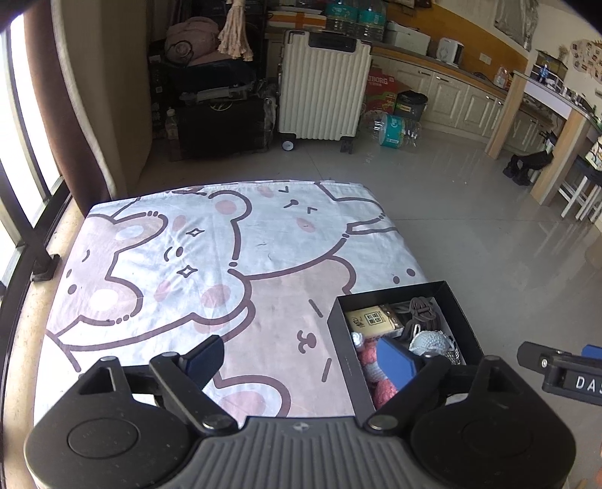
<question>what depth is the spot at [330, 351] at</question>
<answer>40.2 cm</answer>
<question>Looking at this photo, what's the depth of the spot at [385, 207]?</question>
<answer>95.7 cm</answer>
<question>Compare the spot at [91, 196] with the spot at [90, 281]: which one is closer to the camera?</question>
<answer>The spot at [90, 281]</answer>
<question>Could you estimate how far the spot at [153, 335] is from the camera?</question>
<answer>38.4 cm</answer>
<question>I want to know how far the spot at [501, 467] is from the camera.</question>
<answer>3.7 cm</answer>
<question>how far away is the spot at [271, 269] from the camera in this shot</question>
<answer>48.9 cm</answer>
